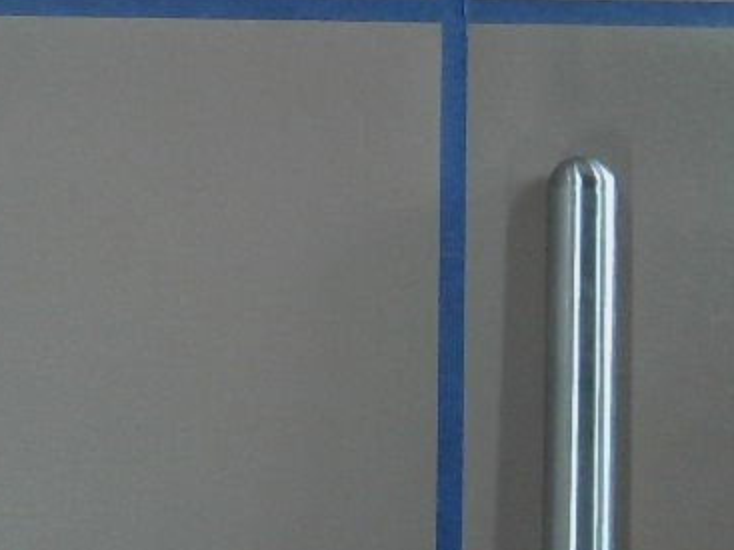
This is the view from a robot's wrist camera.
Compute the depth of the spot at (x=445, y=427) in camera coordinates. A rough figure will do.
Answer: 36 cm
Quick one: depth of the spot at (x=53, y=237)? A rough figure will do.
Answer: 34 cm
Find the distance between the spot at (x=365, y=415) and the camera. A rough figure will do.
Answer: 36 cm
What is the distance between the camera and the spot at (x=539, y=419)? A rough figure will do.
Answer: 37 cm
